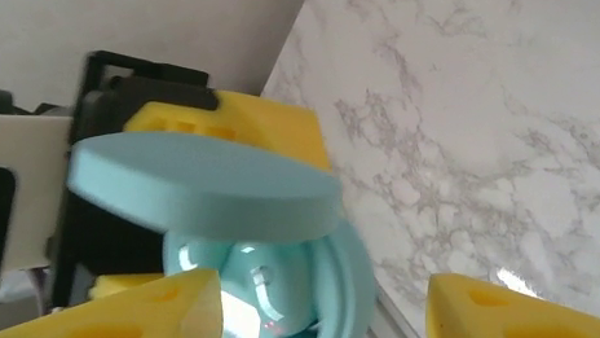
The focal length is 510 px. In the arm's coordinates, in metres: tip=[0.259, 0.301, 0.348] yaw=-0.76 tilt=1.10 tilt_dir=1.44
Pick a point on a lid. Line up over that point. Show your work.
Lid: pixel (198, 187)
Going straight down, the gripper lands at: (361, 292)
Gap right in the image ≈ 0.000 m
Gap up in the image ≈ 0.016 m
Image right, in the arm's axes = (cos(yaw), sin(yaw)) = (cos(-0.76), sin(-0.76)) = (0.725, -0.689)
Image up, in the arm's axes = (-sin(yaw), cos(yaw)) = (0.689, 0.725)
Move = gap right × image right + gap up × image up = 0.000 × (0.725, -0.689) + 0.016 × (0.689, 0.725) = (0.011, 0.012) m
New position = tip + move = (0.259, 0.301) + (0.011, 0.012) = (0.270, 0.313) m
Distance to move = √(0.011² + 0.012²) = 0.016 m
Lined up before moving (within 0.02 m)? 0.016 < 0.02, so yes
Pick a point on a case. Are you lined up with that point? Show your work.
Case: pixel (335, 302)
Going straight down, the gripper lands at: (361, 292)
Gap right in the image ≈ -0.006 m
Gap up in the image ≈ -0.002 m
Image right, in the arm's axes = (cos(yaw), sin(yaw)) = (cos(-0.76), sin(-0.76)) = (0.725, -0.689)
Image up, in the arm's axes = (-sin(yaw), cos(yaw)) = (0.689, 0.725)
Move = gap right × image right + gap up × image up = -0.006 × (0.725, -0.689) + (-0.002) × (0.689, 0.725) = (-0.006, 0.003) m
New position = tip + move = (0.259, 0.301) + (-0.006, 0.003) = (0.253, 0.304) m
Distance to move = √((-0.006)² + 0.003²) = 0.007 m
Lined up (within 0.02 m)? 0.007 < 0.02, so yes
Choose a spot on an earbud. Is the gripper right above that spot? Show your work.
Earbud: pixel (256, 282)
Going straight down, the gripper lands at: (361, 292)
Gap right in the image ≈ -0.020 m
Gap up in the image ≈ 0.001 m
Image right, in the arm's axes = (cos(yaw), sin(yaw)) = (cos(-0.76), sin(-0.76)) = (0.725, -0.689)
Image up, in the arm's axes = (-sin(yaw), cos(yaw)) = (0.689, 0.725)
Move = gap right × image right + gap up × image up = -0.020 × (0.725, -0.689) + 0.001 × (0.689, 0.725) = (-0.014, 0.015) m
New position = tip + move = (0.259, 0.301) + (-0.014, 0.015) = (0.245, 0.316) m
Distance to move = √((-0.014)² + 0.015²) = 0.021 m
Lined up (within 0.02 m)? 0.021 ≥ 0.02, so no
